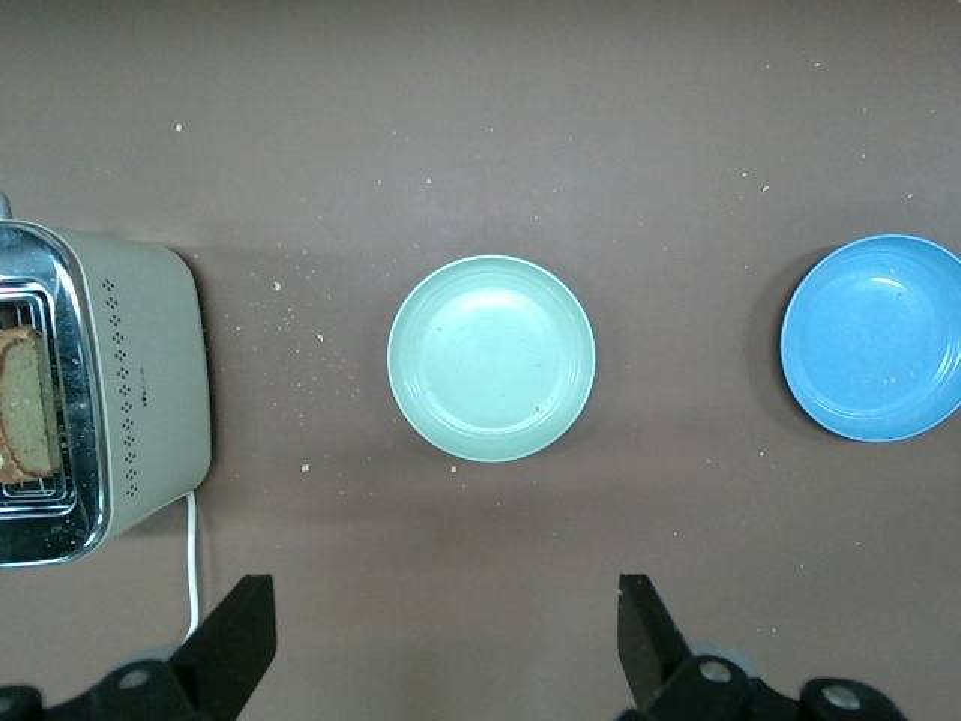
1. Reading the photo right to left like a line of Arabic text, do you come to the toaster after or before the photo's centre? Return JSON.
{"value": "after"}
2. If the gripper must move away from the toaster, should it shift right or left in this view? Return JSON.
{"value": "right"}
